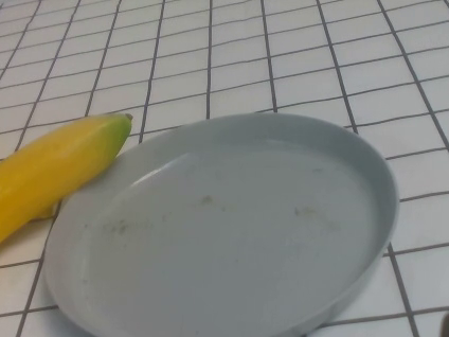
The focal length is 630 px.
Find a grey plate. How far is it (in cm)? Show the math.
Pixel: (235, 229)
Opposite edges: (46, 278), (397, 200)
Apparent size = √((397 − 46)² + (278 − 200)²) = 360 px
Real size ≈ 17.8 cm
Depth = focal length × real size ÷ apparent size = 630 × 17.8 ÷ 360 = 31.1 cm
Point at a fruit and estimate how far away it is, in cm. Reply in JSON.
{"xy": [68, 157], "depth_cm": 36.6}
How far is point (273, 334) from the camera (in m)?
0.27
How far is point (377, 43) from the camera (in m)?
0.47
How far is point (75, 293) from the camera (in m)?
0.32
